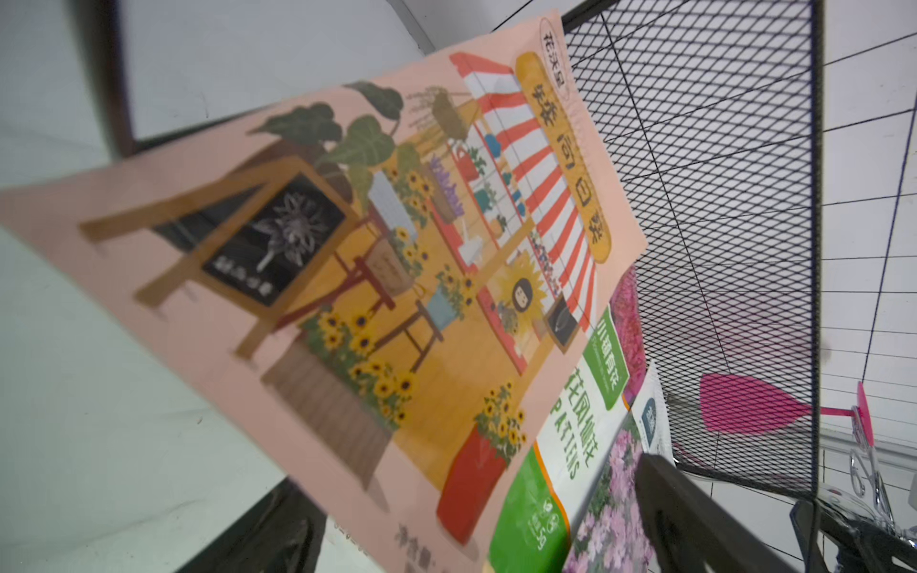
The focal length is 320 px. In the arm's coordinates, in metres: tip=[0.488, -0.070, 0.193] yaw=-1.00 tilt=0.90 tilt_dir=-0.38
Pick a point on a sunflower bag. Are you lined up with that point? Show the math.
Sunflower bag: pixel (367, 255)
Where the gripper would land, going straight down: (463, 465)
Offset right in the image: about -0.029 m
Offset up in the image: about 0.057 m
Image right, in the arm's axes = (cos(yaw), sin(yaw)) = (cos(-1.00), sin(-1.00)) = (0.540, -0.841)
Image up, in the arm's axes = (-sin(yaw), cos(yaw)) = (0.841, 0.540)
Move = offset right * image right + offset up * image up = -0.029 * (0.540, -0.841) + 0.057 * (0.841, 0.540) = (0.032, 0.055) m
New position = tip + move = (0.488, -0.070) + (0.032, 0.055) = (0.520, -0.015) m
Distance to move = sqrt(0.032^2 + 0.055^2) = 0.064 m
Lined up (within 0.02 m)? 0.064 >= 0.02, so no
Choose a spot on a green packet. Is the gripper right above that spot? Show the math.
Green packet: pixel (546, 502)
Where the gripper would land, going straight down: (463, 465)
Offset right in the image: about 0.046 m
Offset up in the image: about -0.031 m
Image right, in the arm's axes = (cos(yaw), sin(yaw)) = (cos(-1.00), sin(-1.00)) = (0.540, -0.841)
Image up, in the arm's axes = (-sin(yaw), cos(yaw)) = (0.841, 0.540)
Move = offset right * image right + offset up * image up = 0.046 * (0.540, -0.841) + (-0.031) * (0.841, 0.540) = (-0.001, -0.055) m
New position = tip + move = (0.488, -0.070) + (-0.001, -0.055) = (0.487, -0.125) m
Distance to move = sqrt((-0.001)^2 + (-0.055)^2) = 0.055 m
Lined up (within 0.02 m)? 0.055 >= 0.02, so no
